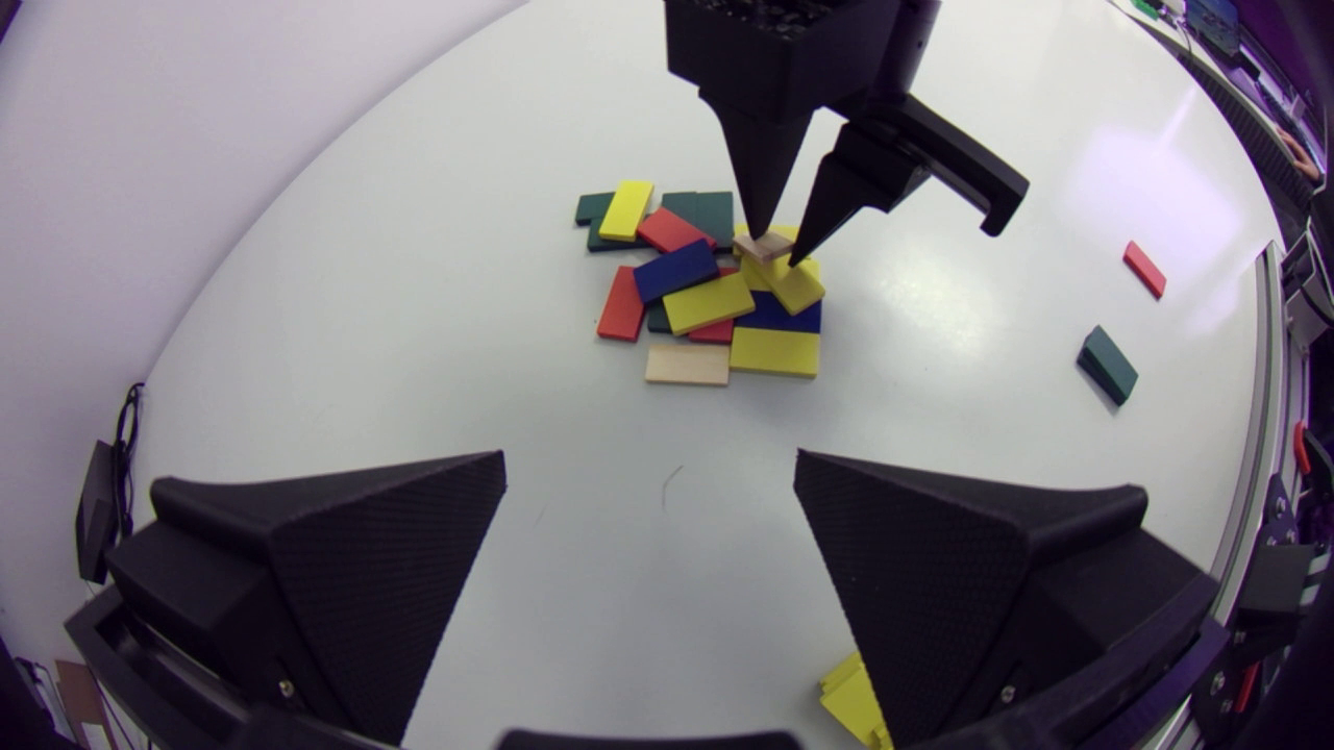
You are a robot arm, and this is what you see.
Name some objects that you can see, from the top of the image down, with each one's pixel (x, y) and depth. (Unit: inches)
1. dark green wooden block: [684, 204], 10.5 in
2. yellow wooden block: [627, 207], 10.6 in
3. dark green wooden block: [590, 207], 11.1 in
4. dark green wooden block: [714, 211], 10.3 in
5. red wooden block: [663, 229], 10.1 in
6. blue wooden block: [693, 264], 9.3 in
7. yellow wooden block: [798, 288], 8.9 in
8. yellow wooden block: [716, 300], 9.1 in
9. blue wooden block: [769, 314], 9.0 in
10. red wooden block: [622, 316], 9.6 in
11. red wooden block: [721, 331], 9.0 in
12. yellow wooden block: [756, 350], 8.7 in
13. yellow wooden block: [667, 364], 9.0 in
14. yellow wooden block: [853, 702], 5.1 in

